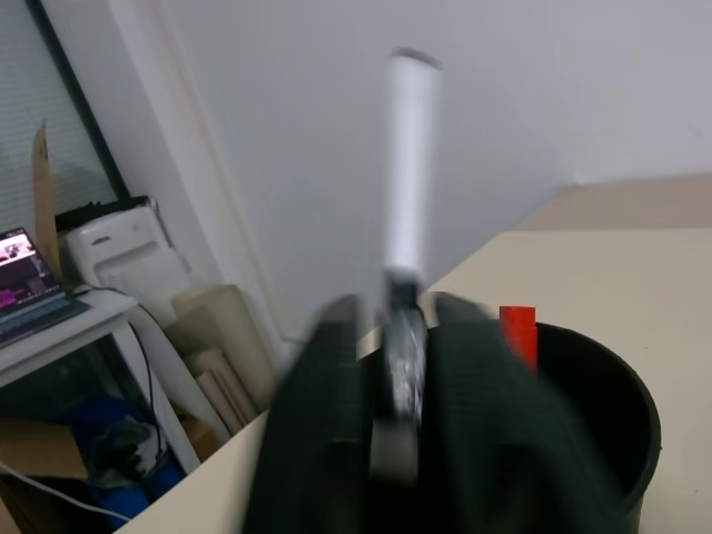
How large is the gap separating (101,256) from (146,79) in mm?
543

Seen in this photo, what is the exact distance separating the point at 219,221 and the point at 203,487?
1102 mm

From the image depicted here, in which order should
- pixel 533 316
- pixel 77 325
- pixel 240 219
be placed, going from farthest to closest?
pixel 240 219 → pixel 77 325 → pixel 533 316

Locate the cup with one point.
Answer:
(590, 423)

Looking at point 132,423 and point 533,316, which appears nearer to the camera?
point 533,316

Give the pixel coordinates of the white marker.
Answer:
(408, 167)

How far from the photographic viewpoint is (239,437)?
1.114 feet

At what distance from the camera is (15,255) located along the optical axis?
1.106 metres

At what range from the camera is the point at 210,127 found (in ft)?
3.991

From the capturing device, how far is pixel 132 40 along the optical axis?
43.99 inches

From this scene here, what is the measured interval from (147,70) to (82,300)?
620 mm

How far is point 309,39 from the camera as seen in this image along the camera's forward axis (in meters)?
0.855

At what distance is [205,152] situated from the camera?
1.264m

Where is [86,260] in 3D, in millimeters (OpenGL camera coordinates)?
(-808, 23, -1298)

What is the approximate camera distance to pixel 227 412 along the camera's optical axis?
4.227 feet

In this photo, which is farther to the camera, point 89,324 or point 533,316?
point 89,324

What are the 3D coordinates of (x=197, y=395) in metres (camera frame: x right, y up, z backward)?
(-0.448, -0.357, -1.229)

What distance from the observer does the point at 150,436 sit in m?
1.073

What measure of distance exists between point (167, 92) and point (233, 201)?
0.340 m
